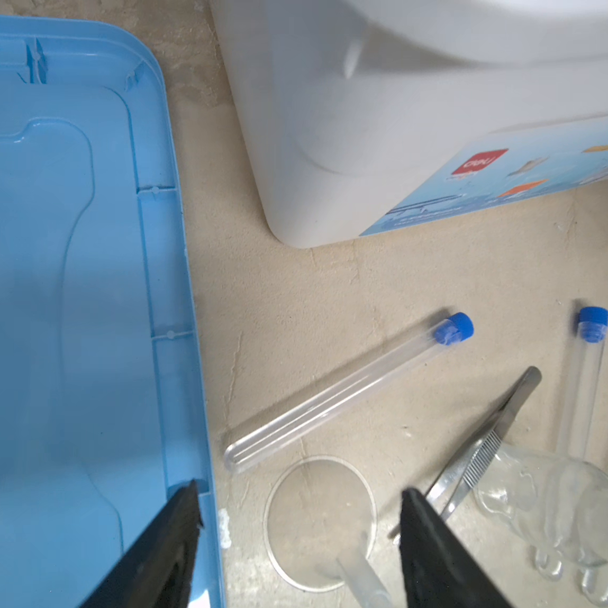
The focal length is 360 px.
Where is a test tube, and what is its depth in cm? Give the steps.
Pixel: (263, 442)
Edges: (225, 464), (469, 320)
Apparent span = √((469 - 225)² + (464 - 320)²) = 283 px
Actual span ≈ 16.1 cm
Depth = focal length · actual span / apparent span = 360 · 16.1 / 283 = 20.5 cm
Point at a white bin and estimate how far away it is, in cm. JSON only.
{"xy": [419, 111], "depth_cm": 8.5}
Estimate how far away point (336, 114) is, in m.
0.09
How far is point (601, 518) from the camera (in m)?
0.15
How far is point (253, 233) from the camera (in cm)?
21.2
